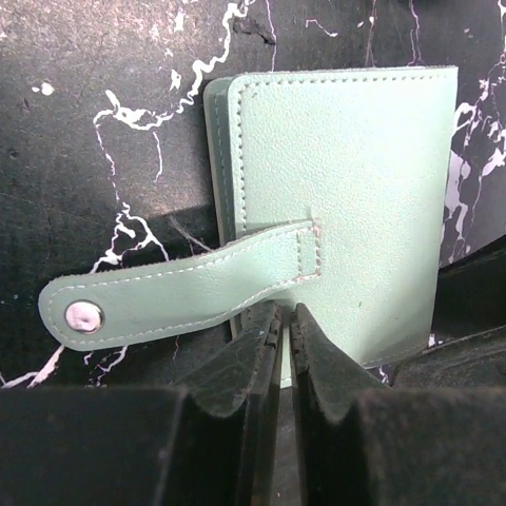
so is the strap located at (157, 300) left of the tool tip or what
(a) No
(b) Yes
(b)
